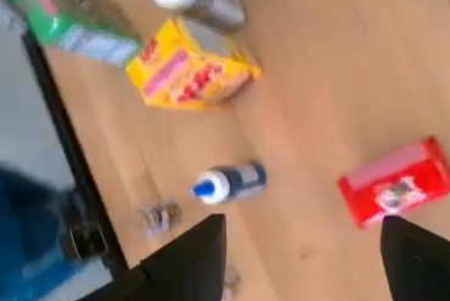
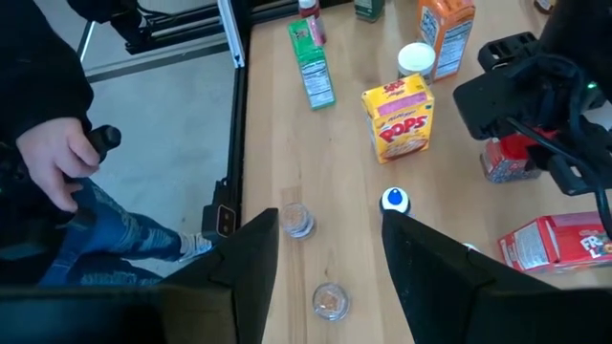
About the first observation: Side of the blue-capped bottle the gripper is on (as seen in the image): right
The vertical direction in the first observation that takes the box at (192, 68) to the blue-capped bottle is down.
